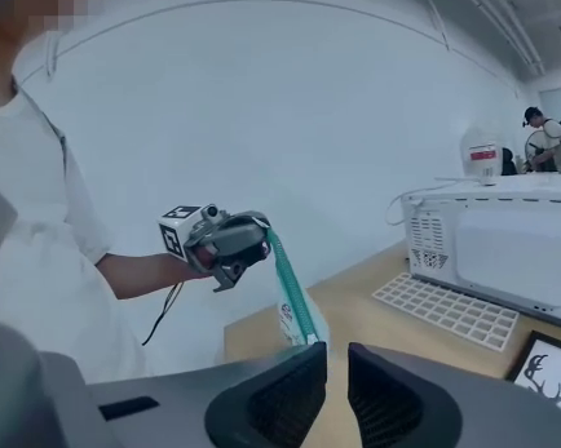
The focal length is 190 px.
Q1. Estimate the distance from the camera to the surface at [341, 372]. Tell me briefly.
A1. Looks like 292 mm.

Q2. What distance is the teal zip @ [286, 284] from the camera at? Answer in a sentence.
A2. I'd say 222 mm.

Q3. Camera distance of the surface at [212, 344]? Tell me briefly.
A3. Around 746 mm.

Q4. Judging from the image, how far is the surface at [367, 114] from the surface at [370, 124]? Tell me briefly.
A4. Straight line: 57 mm.

Q5. Is it the surface at [233, 314] or the surface at [369, 136] that's farther from the camera? Tell me briefly.
A5. Farther: the surface at [369, 136]

Q6. Looking at this photo, what's the depth of the surface at [370, 124]? Tell me briefly.
A6. Estimated at 881 mm.

Q7. Which is closest to the camera between the surface at [367, 114] and the surface at [330, 415]? Answer in a sentence.
A7. The surface at [330, 415] is closest.

